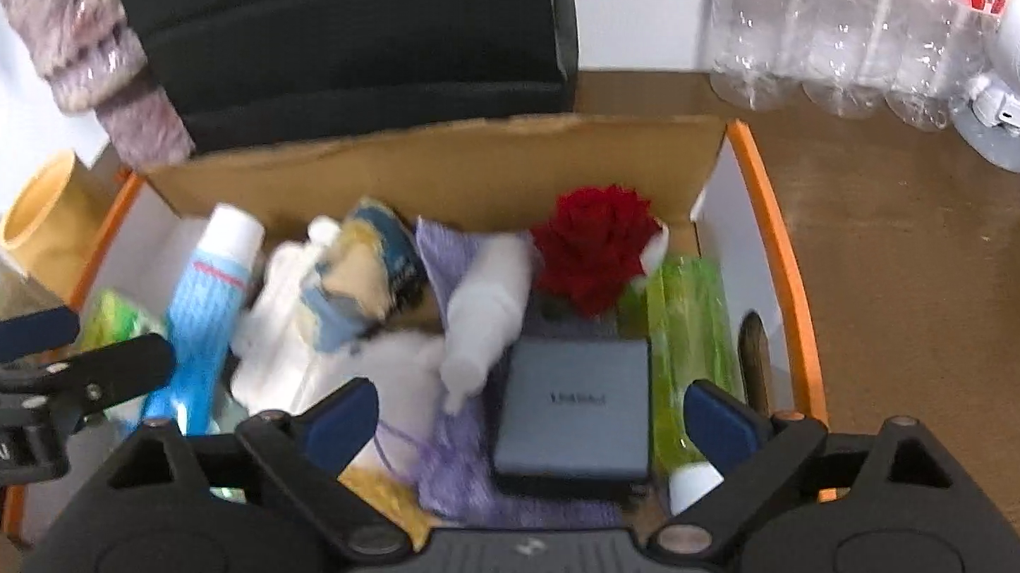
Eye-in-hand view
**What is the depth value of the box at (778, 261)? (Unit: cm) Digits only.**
16.4

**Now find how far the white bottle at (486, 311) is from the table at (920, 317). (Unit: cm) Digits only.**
21.6

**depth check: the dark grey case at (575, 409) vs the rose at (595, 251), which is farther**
rose

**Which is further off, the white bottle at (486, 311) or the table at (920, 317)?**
table

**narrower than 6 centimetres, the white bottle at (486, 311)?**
yes

